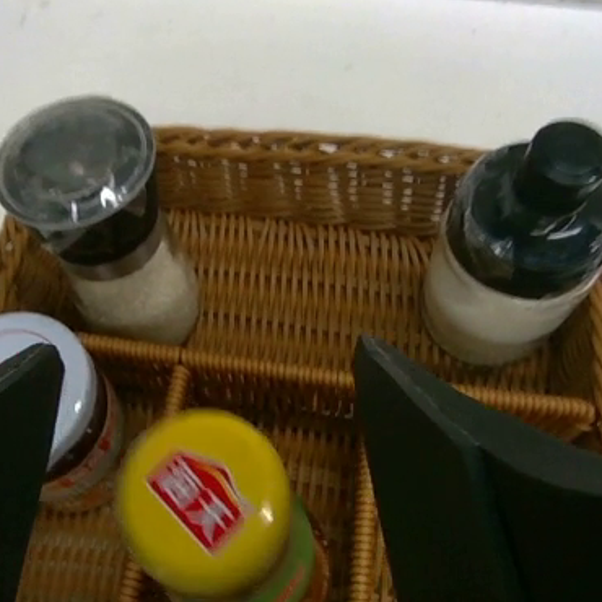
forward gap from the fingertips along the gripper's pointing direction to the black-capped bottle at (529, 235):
71 millimetres
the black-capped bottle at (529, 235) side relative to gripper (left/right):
right
